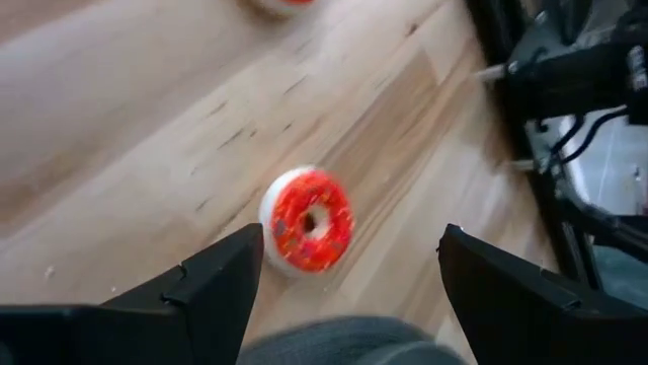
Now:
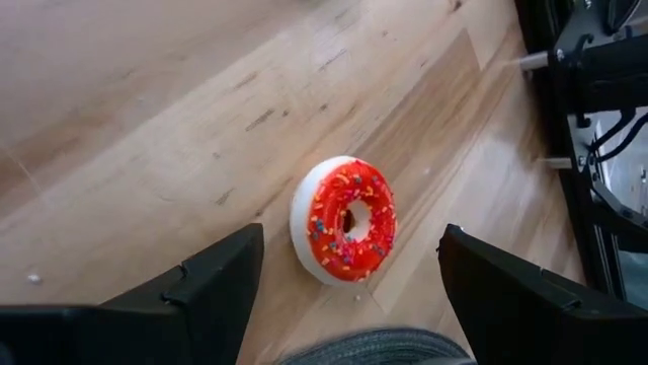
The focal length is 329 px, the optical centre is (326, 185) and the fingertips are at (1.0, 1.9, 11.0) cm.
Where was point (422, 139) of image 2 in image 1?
[381, 149]
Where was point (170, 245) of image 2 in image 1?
[160, 245]
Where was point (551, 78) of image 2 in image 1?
[510, 88]
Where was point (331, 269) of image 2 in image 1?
[294, 262]
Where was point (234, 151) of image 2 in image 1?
[208, 167]
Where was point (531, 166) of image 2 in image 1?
[496, 169]
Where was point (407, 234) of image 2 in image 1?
[371, 233]
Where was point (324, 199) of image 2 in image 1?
[285, 204]
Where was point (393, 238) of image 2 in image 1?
[351, 236]
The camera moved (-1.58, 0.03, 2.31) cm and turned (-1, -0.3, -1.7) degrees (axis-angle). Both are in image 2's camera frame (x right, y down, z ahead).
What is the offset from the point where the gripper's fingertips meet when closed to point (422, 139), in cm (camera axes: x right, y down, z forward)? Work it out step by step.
Match in image 1: (381, 149)
Lens distortion: small
With the camera's turn undone = (381, 149) rotated by (1, 0.3, 1.7) degrees = (384, 145)
Disparity in x = 384 - 422 = -38 px
Pixels from centre = 384 - 326 = 58 px
Depth = (focal length * move right - pixels from centre * move ahead) / disparity = (329 * (-1.58) - 58 * 2.31) / (-38) = (-519.82 - 133.98) / (-38) = -653.8 / (-38) = 17.2 cm
Right of the camera = (x - centre x) * depth / focal length = (422 - 326) * 17.2 / 329 = 5.0 cm
Down from the camera = (y - centre y) * depth / focal length = (139 - 185) * 17.2 / 329 = -2.4 cm
From the fingertips = (right, down, depth) - fingertips = (5.0, -2.4, 17.2) - (1.0, 1.9, 11.0) = (4.0, -4.3, 6.2) cm
Would the fingertips close on that exact spot? no
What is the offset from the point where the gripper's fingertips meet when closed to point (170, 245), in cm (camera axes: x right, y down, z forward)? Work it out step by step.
Match in image 1: (160, 245)
Lens distortion: small
With the camera's turn undone = (160, 245) rotated by (1, 0.3, 1.7) degrees = (161, 234)
Disparity in y = 234 - 245 = -11 px
Pixels from centre = 234 - 185 = 49 px
Depth = (focal length * move down - pixels from centre * move ahead) / disparity = (329 * 0.03 - 49 * 2.31) / (-11) = (9.87 - 113.19) / (-11) = -103.32 / (-11) = 9.4 cm
Right of the camera = (x - centre x) * depth / focal length = (170 - 326) * 9.4 / 329 = -4.5 cm
Down from the camera = (y - centre y) * depth / focal length = (245 - 185) * 9.4 / 329 = 1.7 cm
From the fingertips = (right, down, depth) - fingertips = (-4.5, 1.7, 9.4) - (1.0, 1.9, 11.0) = (-5.5, -0.2, -1.6) cm
Would the fingertips close on that exact spot? no
